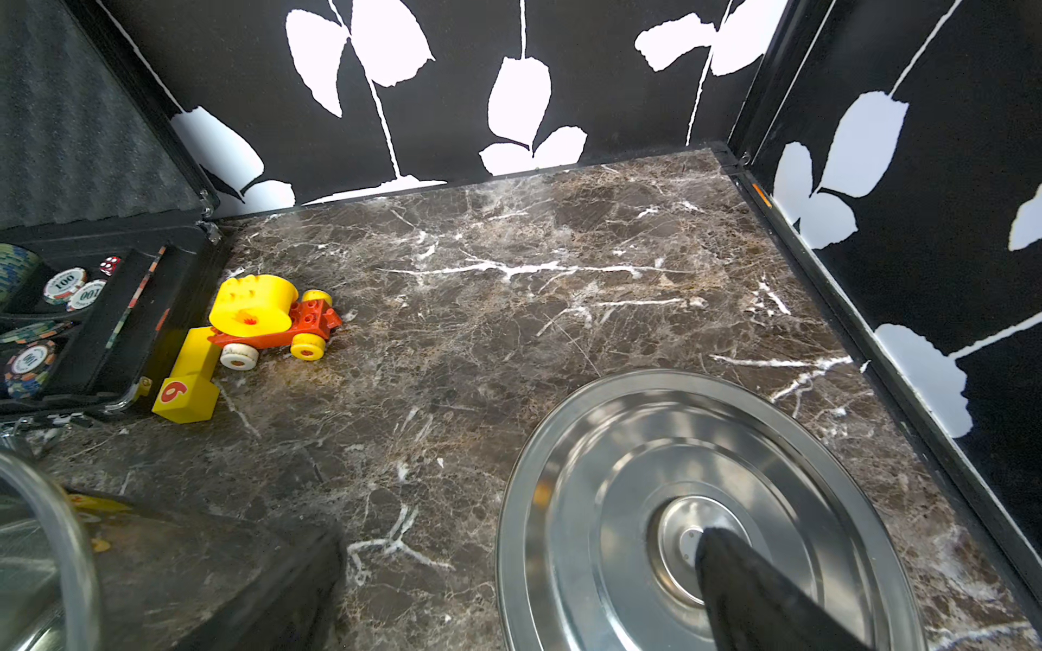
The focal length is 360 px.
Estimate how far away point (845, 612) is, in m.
0.226
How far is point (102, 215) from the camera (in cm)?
40.1
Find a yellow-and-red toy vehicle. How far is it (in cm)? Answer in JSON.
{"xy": [258, 315], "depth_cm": 30.9}
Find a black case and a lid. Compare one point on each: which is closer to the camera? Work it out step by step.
Black case: pixel (106, 186), depth ≈ 38.1 cm
Lid: pixel (664, 455), depth ≈ 26.8 cm
Compare the depths: 26.8 < 38.1
Closer: lid
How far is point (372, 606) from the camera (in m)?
0.247
